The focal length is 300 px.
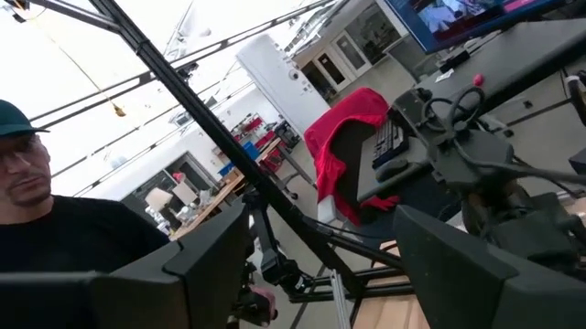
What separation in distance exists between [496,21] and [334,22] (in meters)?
4.906

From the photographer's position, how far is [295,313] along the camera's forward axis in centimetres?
238.4

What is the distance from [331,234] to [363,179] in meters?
0.509

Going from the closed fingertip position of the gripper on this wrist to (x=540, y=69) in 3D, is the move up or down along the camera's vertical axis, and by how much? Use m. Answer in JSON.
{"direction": "up", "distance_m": 0.267}

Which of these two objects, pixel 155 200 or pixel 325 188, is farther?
pixel 155 200

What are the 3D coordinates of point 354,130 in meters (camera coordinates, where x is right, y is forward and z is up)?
(0.335, 1.612, 0.191)

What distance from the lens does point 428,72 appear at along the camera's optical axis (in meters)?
2.389

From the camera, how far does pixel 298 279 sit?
2.960 feet

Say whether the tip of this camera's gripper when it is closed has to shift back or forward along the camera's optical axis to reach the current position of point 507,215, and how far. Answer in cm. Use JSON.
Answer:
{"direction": "forward", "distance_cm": 19.2}

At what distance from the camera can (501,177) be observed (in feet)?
0.920

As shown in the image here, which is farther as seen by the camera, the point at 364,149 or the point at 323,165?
the point at 323,165

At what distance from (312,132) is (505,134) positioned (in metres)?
1.663

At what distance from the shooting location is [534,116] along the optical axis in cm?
222.6

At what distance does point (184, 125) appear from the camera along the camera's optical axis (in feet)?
16.216

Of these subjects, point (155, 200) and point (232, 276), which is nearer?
point (232, 276)

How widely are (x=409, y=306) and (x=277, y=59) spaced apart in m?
4.233

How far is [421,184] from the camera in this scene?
1.498 meters

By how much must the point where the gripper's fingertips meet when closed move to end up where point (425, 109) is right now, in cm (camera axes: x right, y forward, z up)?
(20.0, 36.3, 10.8)

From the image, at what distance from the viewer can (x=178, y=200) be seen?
10.922 feet

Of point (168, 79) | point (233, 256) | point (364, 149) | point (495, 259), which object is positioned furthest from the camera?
point (364, 149)

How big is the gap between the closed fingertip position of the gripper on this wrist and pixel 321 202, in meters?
1.525

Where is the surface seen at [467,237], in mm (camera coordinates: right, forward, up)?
(46, 78, -19)

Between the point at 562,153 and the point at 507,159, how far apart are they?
2059 mm

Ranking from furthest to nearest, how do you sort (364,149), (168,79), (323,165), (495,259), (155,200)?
(155,200)
(323,165)
(364,149)
(168,79)
(495,259)

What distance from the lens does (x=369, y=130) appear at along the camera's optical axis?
158.9cm

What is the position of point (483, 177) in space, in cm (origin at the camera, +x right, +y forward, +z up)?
(18.4, 28.5, -1.2)

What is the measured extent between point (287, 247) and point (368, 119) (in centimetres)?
222.1
